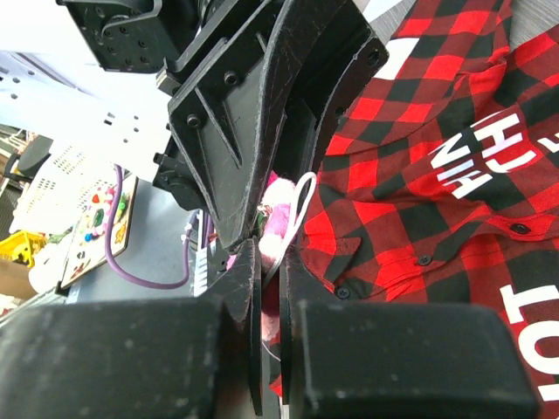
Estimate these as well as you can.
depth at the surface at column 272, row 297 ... 11.8 centimeters
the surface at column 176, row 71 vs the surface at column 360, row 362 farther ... the surface at column 176, row 71
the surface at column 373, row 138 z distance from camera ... 41.8 centimeters
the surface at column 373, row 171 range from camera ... 40.0 centimeters
